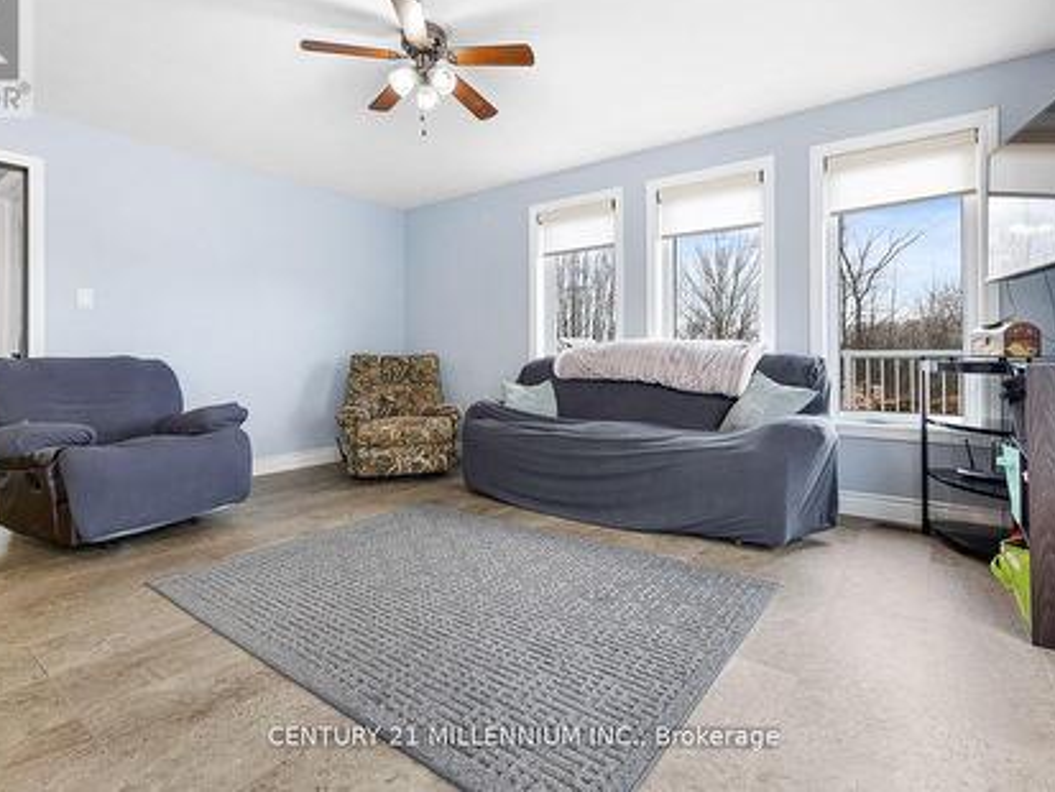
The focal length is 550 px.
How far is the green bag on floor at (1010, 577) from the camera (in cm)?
207.9
